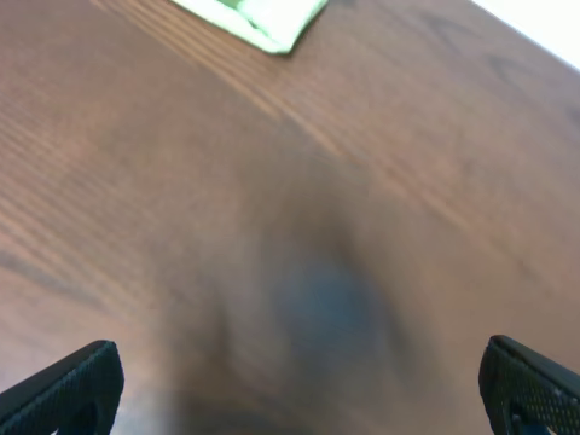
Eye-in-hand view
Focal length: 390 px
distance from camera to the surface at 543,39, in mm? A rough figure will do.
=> 487 millimetres
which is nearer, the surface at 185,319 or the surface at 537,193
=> the surface at 185,319
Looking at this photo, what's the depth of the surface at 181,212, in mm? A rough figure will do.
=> 249 millimetres
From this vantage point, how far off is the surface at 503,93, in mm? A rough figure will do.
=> 407 millimetres
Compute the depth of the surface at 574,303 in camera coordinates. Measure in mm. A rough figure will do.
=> 307 millimetres
